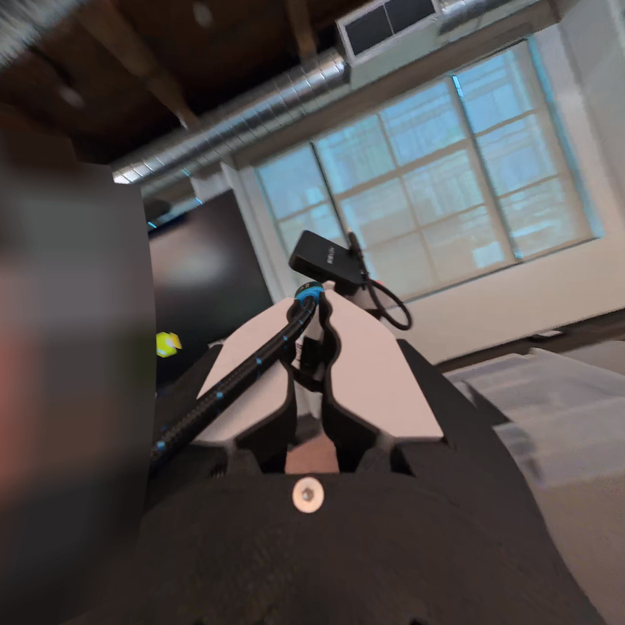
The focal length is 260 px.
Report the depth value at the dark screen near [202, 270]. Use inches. About 62.2 inches.
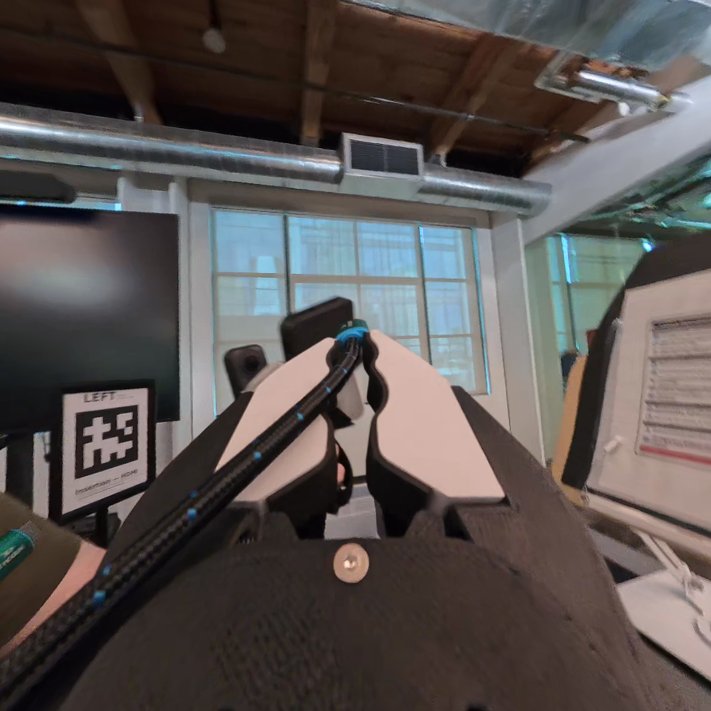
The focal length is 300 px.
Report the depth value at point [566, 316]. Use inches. About 155.0 inches.
